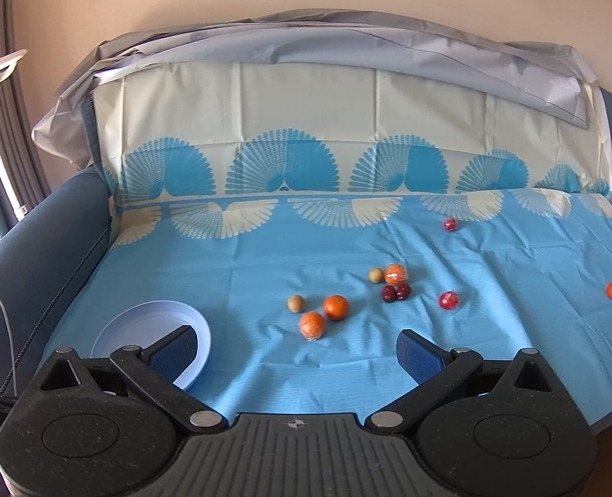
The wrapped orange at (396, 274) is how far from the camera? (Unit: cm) Relative to the camera, the wrapped orange at (396, 274) sits at a depth of 48.5cm.
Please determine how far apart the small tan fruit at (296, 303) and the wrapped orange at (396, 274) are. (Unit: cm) Straight-line distance, the small tan fruit at (296, 303) to the wrapped orange at (396, 274): 17.0cm.
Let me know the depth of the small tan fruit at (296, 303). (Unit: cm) The small tan fruit at (296, 303) appears at a camera distance of 45.7cm.
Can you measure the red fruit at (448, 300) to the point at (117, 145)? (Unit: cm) The segment joining the red fruit at (448, 300) and the point at (117, 145) has a length of 80.2cm.
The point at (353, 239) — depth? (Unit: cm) Along the camera's viewing axis, the point at (353, 239) is 60.7cm out.
